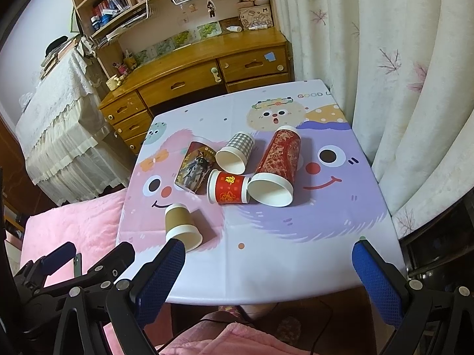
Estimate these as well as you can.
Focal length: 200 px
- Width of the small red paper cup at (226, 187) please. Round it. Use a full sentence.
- To fit around the small red paper cup at (226, 187), the fingers should spread 0.09 m.
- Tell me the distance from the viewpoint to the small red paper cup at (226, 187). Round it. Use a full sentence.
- From where the picture was taken, the small red paper cup at (226, 187) is about 0.44 m away.
